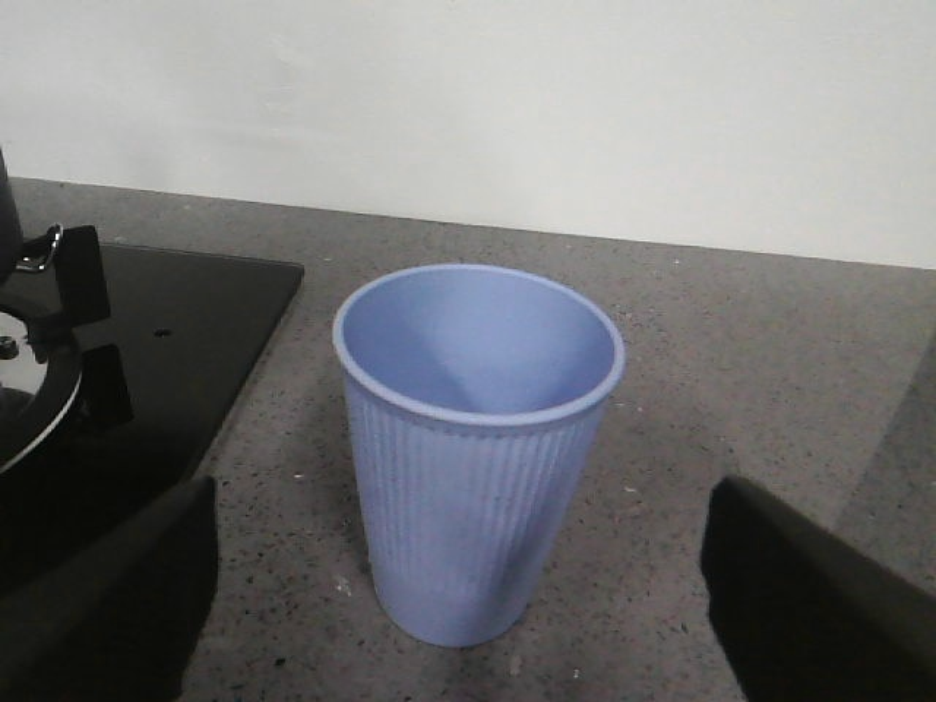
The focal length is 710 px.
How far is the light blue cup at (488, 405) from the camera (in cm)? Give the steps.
Actual size ~ 11.7 cm
Edges: (465, 265), (523, 610)
Size in pixels = sqrt((523 - 465)**2 + (610 - 265)**2) = 350 px
Depth = focal length * actual size / size in pixels = 710 * 11.7 / 350 = 23.7 cm
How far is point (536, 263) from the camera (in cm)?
48.2
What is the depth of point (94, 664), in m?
0.077
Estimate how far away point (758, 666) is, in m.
0.099
